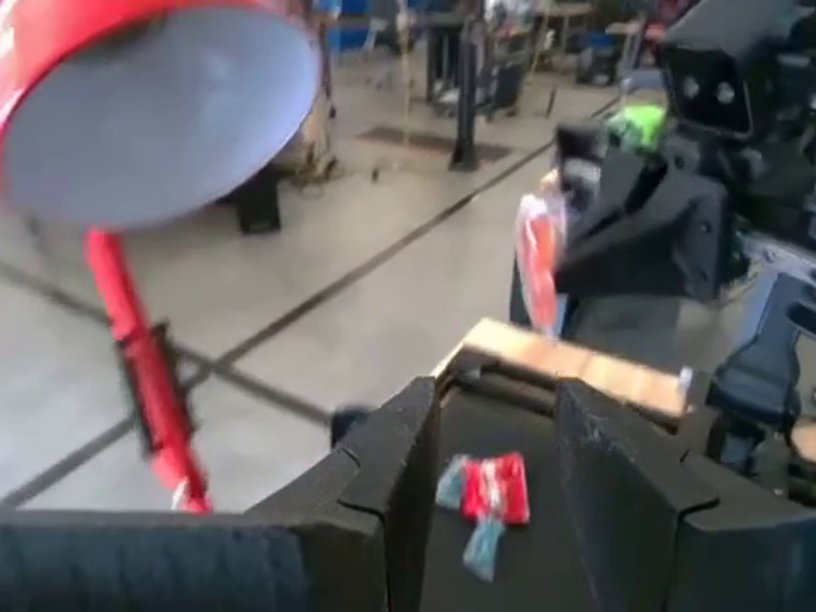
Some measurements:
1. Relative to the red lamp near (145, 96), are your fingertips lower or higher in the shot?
In the shot, the fingertips appear lower than the red lamp near (145, 96).
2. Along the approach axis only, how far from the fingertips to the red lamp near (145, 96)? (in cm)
Ignoring sideways offset, the red lamp near (145, 96) is ahead of the fingertips along the gripper's pointing direction by 12.1 cm.
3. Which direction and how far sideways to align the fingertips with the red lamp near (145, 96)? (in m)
The side offset from the fingertips to the red lamp near (145, 96) works out to 0.125 m left.
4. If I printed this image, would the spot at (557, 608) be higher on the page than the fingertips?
No.
